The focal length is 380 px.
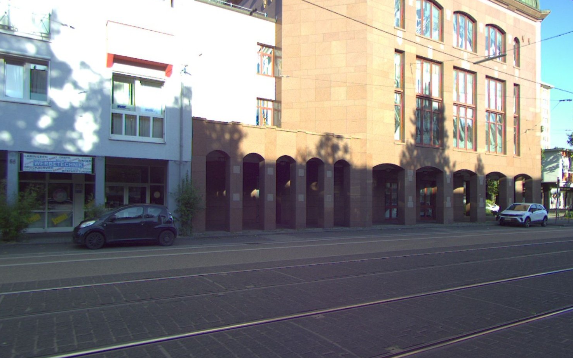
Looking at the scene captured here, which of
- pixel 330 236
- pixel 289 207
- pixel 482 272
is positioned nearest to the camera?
pixel 482 272

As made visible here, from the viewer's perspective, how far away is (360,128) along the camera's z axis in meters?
21.8

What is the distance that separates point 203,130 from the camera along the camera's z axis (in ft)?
55.3

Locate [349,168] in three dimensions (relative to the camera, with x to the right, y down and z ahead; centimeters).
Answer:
(348, -55, 2135)

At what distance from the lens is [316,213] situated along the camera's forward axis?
20.5 m

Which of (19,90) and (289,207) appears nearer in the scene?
(19,90)

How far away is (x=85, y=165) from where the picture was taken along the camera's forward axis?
14.4m

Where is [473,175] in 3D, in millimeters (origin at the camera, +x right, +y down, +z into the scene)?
(13312, -232, 27627)

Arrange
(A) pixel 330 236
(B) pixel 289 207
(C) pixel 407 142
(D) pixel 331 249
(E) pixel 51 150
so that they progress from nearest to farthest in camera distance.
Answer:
(D) pixel 331 249
(E) pixel 51 150
(A) pixel 330 236
(B) pixel 289 207
(C) pixel 407 142

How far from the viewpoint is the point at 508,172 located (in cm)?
2982

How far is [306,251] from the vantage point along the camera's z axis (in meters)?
12.6

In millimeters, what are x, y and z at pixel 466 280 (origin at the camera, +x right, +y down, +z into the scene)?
(3408, 1852, 7295)

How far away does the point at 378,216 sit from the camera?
87.4ft

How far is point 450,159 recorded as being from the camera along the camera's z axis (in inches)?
1033

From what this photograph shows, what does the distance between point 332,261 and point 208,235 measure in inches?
332

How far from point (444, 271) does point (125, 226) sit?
994 cm

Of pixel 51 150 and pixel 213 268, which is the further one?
pixel 51 150

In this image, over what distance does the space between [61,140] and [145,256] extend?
5684 mm

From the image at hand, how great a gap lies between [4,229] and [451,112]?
26043 millimetres

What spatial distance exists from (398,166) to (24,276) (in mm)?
19961

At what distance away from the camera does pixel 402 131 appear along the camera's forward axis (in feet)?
78.1

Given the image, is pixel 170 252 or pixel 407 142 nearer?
pixel 170 252

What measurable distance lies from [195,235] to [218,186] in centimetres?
559
